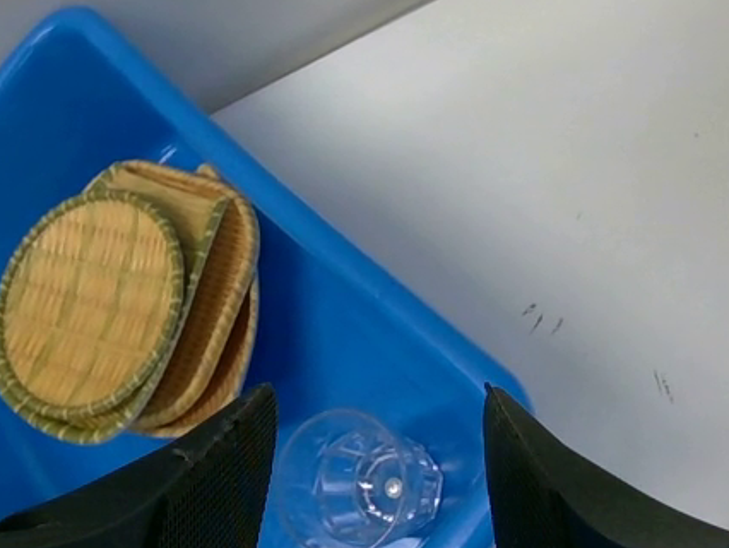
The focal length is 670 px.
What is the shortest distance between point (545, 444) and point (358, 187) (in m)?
0.452

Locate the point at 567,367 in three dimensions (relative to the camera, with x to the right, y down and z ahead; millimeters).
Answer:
(133, 61, 431)

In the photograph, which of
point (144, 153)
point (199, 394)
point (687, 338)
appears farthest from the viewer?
point (144, 153)

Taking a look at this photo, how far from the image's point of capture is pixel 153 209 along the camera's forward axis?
0.510 meters

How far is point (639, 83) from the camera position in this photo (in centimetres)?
47.2

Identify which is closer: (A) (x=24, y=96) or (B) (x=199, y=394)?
(B) (x=199, y=394)

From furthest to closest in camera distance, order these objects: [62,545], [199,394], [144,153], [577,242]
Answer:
[144,153], [199,394], [577,242], [62,545]

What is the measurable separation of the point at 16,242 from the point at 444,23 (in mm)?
417

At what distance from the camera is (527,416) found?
0.398 ft

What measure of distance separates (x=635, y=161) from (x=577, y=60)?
9.6cm

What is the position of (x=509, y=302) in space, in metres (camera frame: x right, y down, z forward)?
(0.100, 0.020, 0.462)

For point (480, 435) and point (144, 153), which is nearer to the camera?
point (480, 435)

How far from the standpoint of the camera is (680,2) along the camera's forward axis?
0.479 meters

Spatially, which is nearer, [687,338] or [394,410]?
[687,338]

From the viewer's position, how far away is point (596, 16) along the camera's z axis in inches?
19.84

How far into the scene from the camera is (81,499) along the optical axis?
86 mm

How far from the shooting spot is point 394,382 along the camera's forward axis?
47.4cm

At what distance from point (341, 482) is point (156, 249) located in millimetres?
222

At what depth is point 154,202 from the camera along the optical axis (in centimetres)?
54.5

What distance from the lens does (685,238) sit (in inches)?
16.70

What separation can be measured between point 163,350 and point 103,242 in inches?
4.47

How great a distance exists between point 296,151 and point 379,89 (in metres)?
0.086

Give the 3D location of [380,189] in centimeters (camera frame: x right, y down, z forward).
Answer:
(1.3, -6.6, 53.6)
